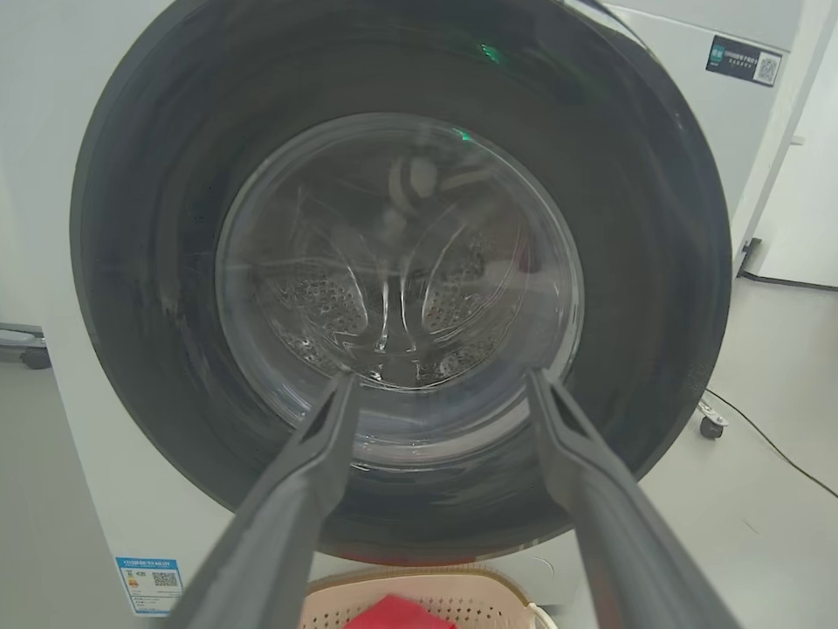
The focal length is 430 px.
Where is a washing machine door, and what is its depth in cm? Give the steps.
Position in the image: (137, 261)
Edge pixels: (76, 282), (731, 282)
Apparent size = 731 - 76 = 655 px
Physical size ≈ 45.0 cm
Depth = focal length · physical size / apparent size = 430 · 45.0 / 655 = 29.5 cm
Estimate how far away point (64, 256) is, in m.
0.31
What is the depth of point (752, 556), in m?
0.73
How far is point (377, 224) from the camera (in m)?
0.36
